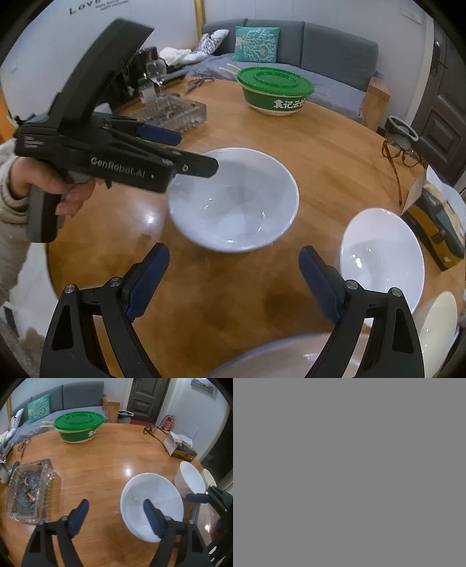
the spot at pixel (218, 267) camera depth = 17.6 centimeters.
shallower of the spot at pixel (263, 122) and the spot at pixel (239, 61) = The spot at pixel (263, 122).
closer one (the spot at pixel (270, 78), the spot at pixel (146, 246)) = The spot at pixel (146, 246).
